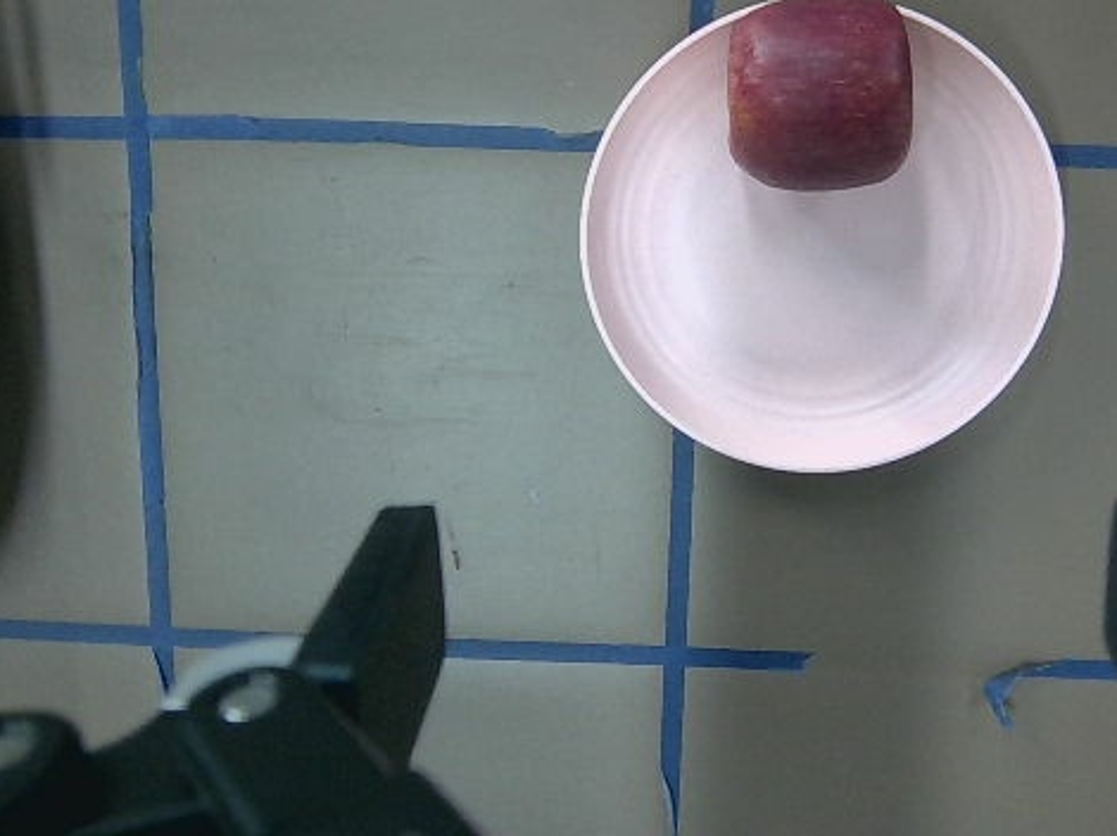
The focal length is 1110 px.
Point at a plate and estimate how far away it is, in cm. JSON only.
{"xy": [818, 338], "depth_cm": 48.0}
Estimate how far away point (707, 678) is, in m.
0.519
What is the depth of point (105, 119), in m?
0.472
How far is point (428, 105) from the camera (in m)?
0.471
